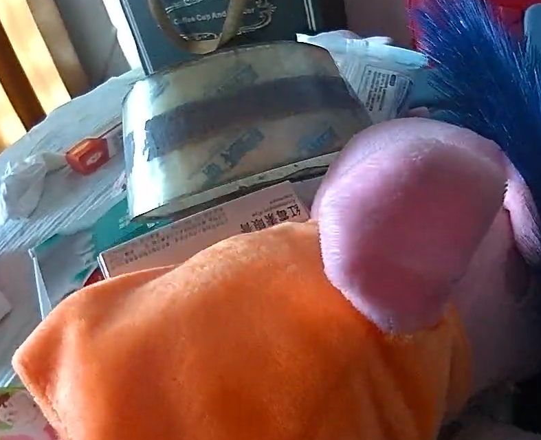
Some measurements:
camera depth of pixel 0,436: 6 inches
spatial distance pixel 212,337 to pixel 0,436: 7 inches
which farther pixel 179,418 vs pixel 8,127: pixel 8,127
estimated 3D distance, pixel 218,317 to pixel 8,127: 35 inches
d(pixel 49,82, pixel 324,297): 31 inches
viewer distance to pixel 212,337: 3 inches
